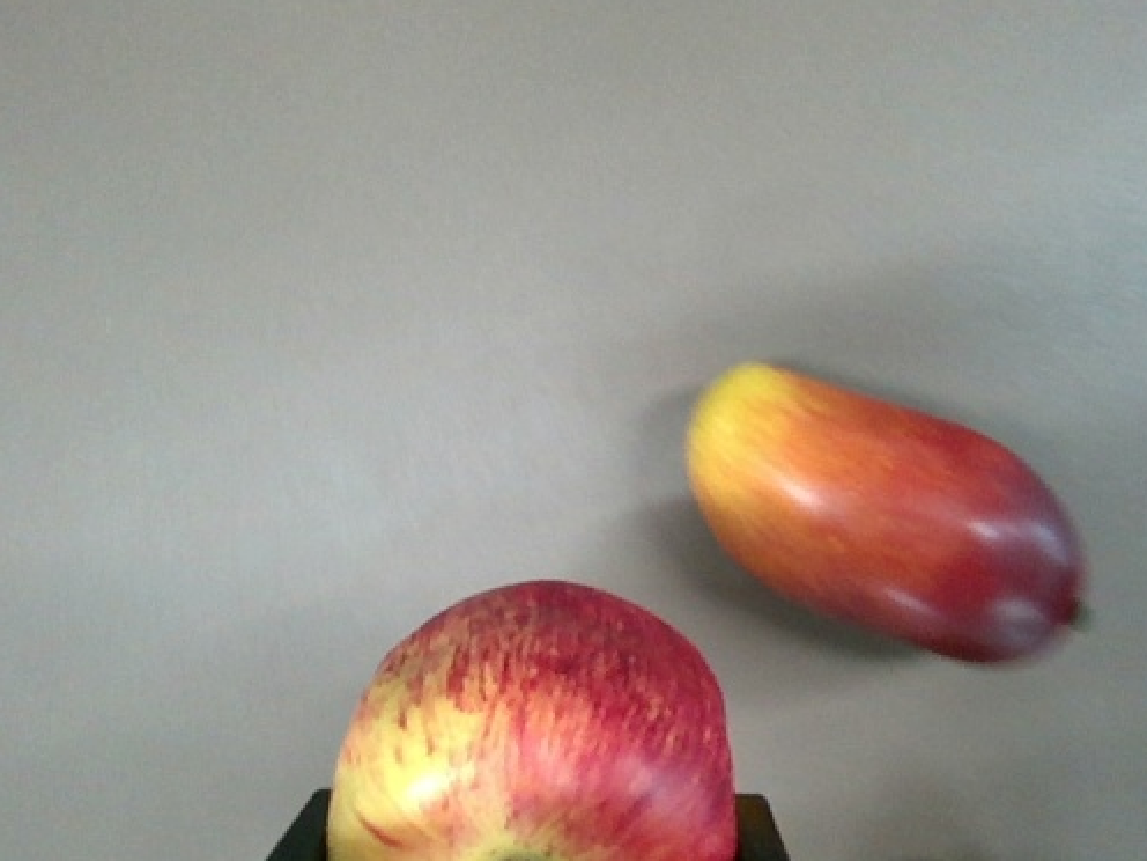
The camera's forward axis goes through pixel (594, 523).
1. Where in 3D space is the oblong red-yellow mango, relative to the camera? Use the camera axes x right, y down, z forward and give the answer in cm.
(7.6, -0.3, 23.6)
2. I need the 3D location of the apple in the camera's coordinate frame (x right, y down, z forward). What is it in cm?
(-0.8, 3.8, 12.2)
